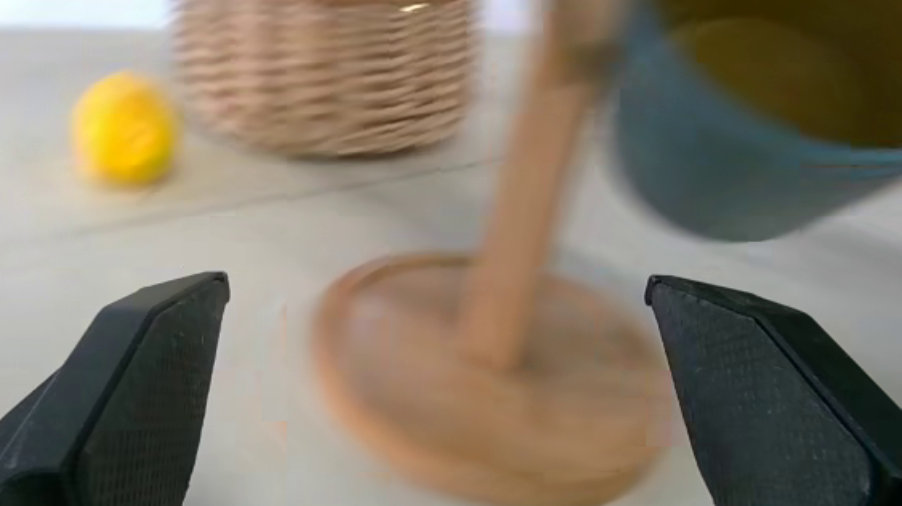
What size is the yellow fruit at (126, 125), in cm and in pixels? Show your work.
True size ≈ 5.8 cm
Endpoints: (126, 72), (126, 184)
Size in the image = 184 − 72 = 112 px
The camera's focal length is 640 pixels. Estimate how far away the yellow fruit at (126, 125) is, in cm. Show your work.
Depth = focal length × true size / size in the image = 640 × 5.8 / 112 = 33.1 cm
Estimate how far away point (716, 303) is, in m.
0.087
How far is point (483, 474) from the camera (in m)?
0.181
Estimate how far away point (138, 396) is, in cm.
6.9
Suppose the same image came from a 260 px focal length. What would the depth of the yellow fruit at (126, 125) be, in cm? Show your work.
Depth = focal length × true size / size in the image = 260 × 5.8 / 112 = 13.5 cm
